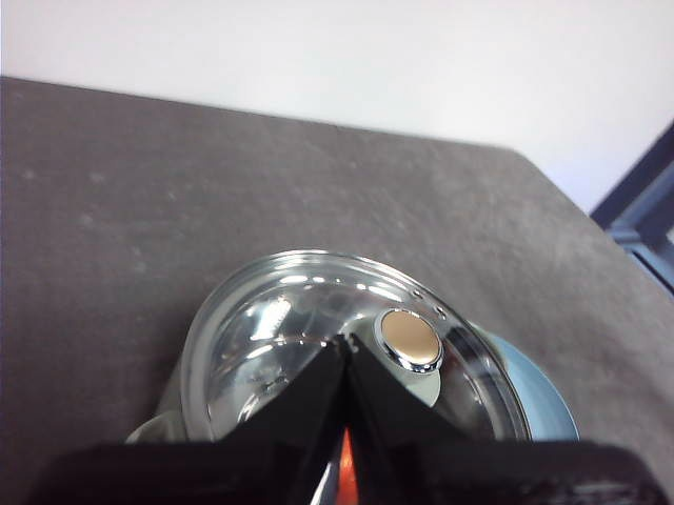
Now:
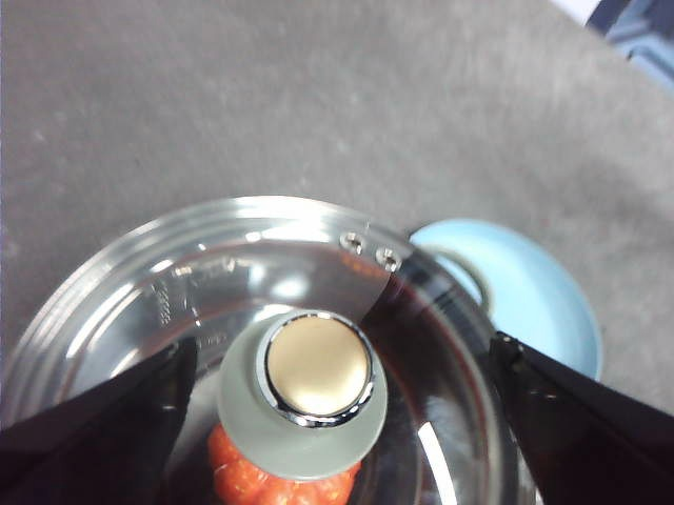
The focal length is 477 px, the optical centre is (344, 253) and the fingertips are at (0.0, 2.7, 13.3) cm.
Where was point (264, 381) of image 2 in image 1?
[380, 338]
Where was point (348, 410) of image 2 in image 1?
[430, 365]
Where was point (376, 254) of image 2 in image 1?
[433, 306]
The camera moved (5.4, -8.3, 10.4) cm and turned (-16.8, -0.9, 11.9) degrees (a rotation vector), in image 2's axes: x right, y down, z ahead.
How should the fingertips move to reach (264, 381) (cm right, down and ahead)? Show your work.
Same point in image 1: (380, 338)
Lens distortion: small
Without the rotation = (380, 338) rotated by (16.8, 0.9, -11.9) degrees = (389, 188)
Shift in y = 188 - 381 = -193 px
Pixels from centre = 188 - 253 = -65 px
Depth = (focal length * move down - pixels from centre * move ahead) / shift = (477 * (-8.3) - (-65) * 10.4) / (-193) = (-3959.1 - (-676)) / (-193) = -3283.1 / (-193) = 17.0 cm
Right of the camera = (x - centre x) * depth / focal length = (264 - 344) * 17.0 / 477 = -2.9 cm
Down from the camera = (y - centre y) * depth / focal length = (381 - 253) * 17.0 / 477 = 4.6 cm
From the fingertips = (right, down, depth) - fingertips = (-2.9, 4.6, 17.0) - (0.0, 2.7, 13.3) = (-2.9, 1.9, 3.7) cm
Is that point where the fingertips would close? no
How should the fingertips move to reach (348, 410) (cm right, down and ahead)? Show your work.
Same point in image 1: (430, 365)
Lens distortion: small
Without the rotation = (430, 365) rotated by (16.8, 0.9, -11.9) degrees = (443, 204)
Shift in y = 204 - 410 = -206 px
Pixels from centre = 204 - 253 = -49 px
Depth = (focal length * move down - pixels from centre * move ahead) / shift = (477 * (-8.3) - (-49) * 10.4) / (-206) = (-3959.1 - (-509.6)) / (-206) = -3449.5 / (-206) = 16.7 cm
Right of the camera = (x - centre x) * depth / focal length = (348 - 344) * 16.7 / 477 = 0.1 cm
Down from the camera = (y - centre y) * depth / focal length = (410 - 253) * 16.7 / 477 = 5.5 cm
From the fingertips = (right, down, depth) - fingertips = (0.1, 5.5, 16.7) - (0.0, 2.7, 13.3) = (0.1, 2.8, 3.4) cm
Is that point where the fingertips would close? no
